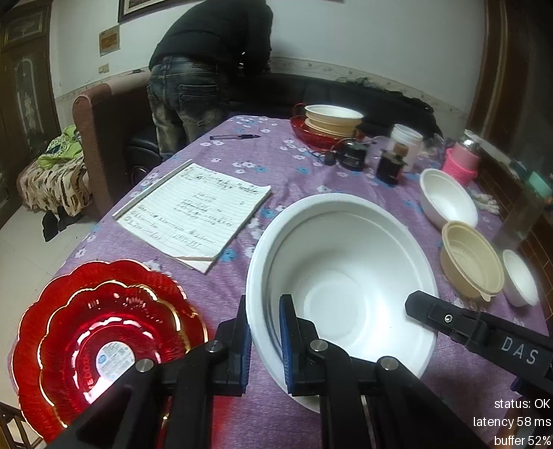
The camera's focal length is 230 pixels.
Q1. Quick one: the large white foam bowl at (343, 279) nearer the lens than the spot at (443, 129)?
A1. yes

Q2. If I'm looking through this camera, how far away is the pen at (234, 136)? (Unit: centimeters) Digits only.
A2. 54.7

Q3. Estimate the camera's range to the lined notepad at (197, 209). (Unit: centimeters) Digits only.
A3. 31.9

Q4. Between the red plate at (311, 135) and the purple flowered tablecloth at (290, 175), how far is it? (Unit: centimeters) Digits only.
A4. 15.9

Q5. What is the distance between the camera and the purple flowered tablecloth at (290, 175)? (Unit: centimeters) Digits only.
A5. 42.3

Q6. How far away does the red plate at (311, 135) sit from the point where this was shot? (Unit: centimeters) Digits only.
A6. 51.3

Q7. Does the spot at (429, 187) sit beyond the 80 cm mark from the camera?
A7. no

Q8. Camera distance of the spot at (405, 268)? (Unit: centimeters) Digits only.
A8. 14.5

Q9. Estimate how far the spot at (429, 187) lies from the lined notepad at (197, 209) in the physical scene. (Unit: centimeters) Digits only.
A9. 44.3

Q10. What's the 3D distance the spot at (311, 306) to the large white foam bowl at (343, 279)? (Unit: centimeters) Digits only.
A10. 3.0

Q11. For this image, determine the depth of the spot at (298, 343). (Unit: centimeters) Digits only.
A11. 7.8

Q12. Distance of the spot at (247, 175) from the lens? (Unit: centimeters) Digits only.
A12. 41.0

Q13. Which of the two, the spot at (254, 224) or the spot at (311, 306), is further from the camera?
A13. spot at (254, 224)

